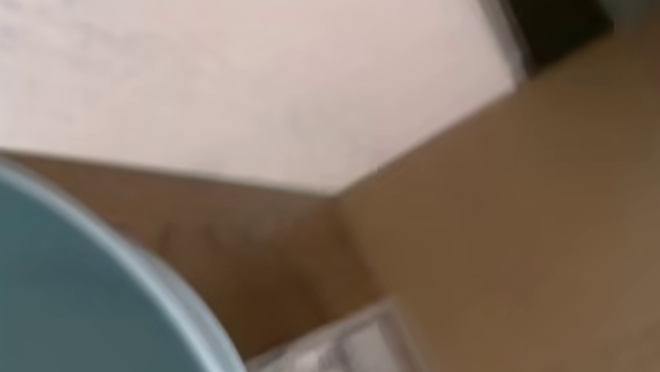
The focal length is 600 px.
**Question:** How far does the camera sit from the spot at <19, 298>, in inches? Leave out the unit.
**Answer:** 5

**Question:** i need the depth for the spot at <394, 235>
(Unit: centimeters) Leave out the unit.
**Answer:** 106

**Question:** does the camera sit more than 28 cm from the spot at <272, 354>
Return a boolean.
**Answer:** True

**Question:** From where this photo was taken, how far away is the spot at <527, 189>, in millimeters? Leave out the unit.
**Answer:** 983

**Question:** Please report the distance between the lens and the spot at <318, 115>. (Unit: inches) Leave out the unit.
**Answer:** 28

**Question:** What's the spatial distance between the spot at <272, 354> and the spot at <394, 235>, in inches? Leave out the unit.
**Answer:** 18

